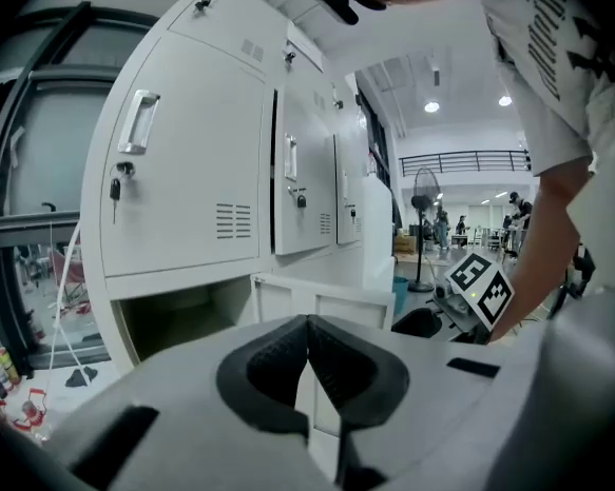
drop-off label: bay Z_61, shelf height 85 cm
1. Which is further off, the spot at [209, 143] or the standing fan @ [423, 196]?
standing fan @ [423, 196]
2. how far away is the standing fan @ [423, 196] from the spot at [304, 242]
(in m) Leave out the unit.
1.899
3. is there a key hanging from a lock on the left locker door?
Yes, a key is hanging from the lock on that door.
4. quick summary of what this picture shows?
A wrist or gripper camera view of black gripper fingers in front of light grey metal lockers, one with its lower door open, with a person's arm at the right and a big bright room behind.
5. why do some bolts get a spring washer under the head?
A spring washer is meant to help keep the bolt from working loose under vibration.
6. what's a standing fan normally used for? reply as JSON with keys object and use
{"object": "standing fan", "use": "moving air to cool people or ventilate a room"}
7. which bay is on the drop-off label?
The drop-off label says bay Z_61.
